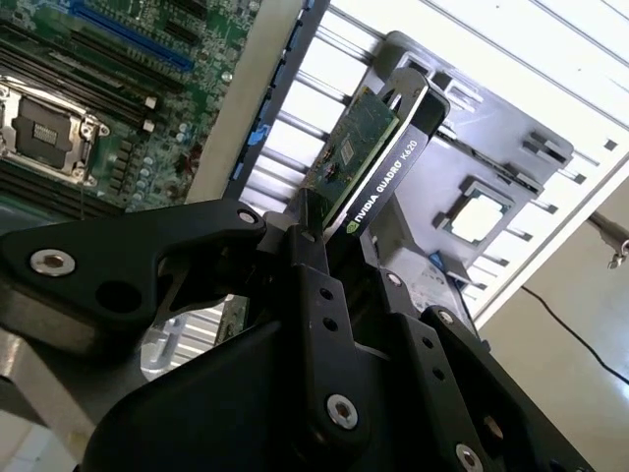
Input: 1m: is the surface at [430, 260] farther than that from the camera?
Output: no
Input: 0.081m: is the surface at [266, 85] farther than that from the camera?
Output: yes
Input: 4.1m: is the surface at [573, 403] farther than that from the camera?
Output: no
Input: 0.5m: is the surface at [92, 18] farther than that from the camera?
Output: no
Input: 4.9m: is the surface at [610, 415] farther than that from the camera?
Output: no
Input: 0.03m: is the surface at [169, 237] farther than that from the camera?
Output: yes
